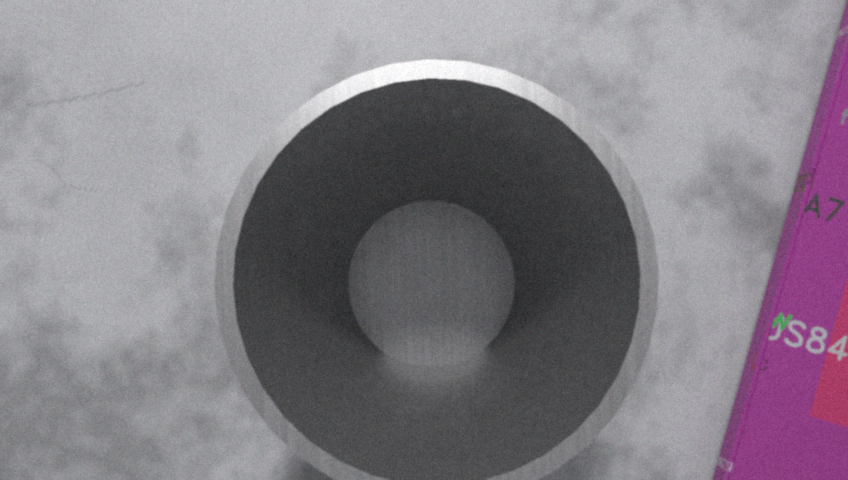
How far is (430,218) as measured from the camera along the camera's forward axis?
257mm

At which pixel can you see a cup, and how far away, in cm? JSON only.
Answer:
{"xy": [436, 277], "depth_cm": 25.6}

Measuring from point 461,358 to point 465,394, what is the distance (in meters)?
0.039

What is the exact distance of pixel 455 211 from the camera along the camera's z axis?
257 millimetres

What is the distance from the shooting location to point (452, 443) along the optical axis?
178mm

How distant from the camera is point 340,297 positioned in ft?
0.798

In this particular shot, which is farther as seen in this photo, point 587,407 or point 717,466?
point 717,466

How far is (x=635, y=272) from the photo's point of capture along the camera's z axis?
0.158 metres

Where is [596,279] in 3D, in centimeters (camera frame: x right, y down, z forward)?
(3.3, 0.7, 18.0)

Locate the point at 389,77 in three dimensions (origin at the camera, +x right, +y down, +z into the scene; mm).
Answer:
(-6, -27, 157)

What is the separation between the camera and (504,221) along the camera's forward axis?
0.241 metres

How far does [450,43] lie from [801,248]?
0.355ft

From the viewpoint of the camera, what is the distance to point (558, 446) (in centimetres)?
15.4

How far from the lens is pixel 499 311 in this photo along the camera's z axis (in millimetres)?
255

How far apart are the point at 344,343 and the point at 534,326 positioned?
4.5 centimetres

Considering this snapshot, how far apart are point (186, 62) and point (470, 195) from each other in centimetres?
8.9

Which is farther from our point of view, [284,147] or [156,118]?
[156,118]
